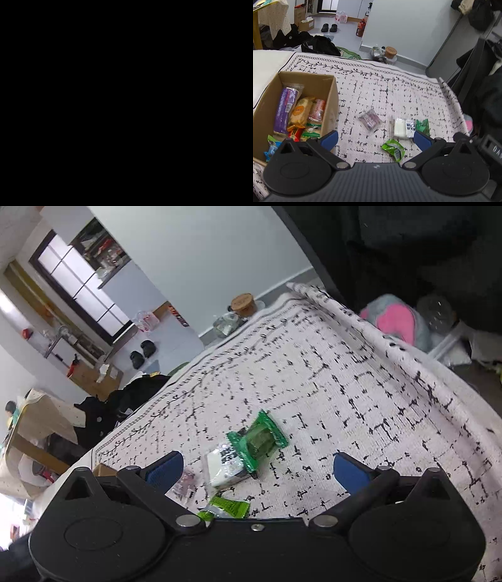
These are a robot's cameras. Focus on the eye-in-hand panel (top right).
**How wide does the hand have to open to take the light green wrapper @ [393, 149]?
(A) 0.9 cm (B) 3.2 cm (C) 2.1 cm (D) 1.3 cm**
(B) 3.2 cm

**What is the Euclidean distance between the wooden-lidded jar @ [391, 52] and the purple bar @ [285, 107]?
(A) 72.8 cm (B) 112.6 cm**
(B) 112.6 cm

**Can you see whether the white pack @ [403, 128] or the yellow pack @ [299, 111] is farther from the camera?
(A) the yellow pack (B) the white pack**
(B) the white pack

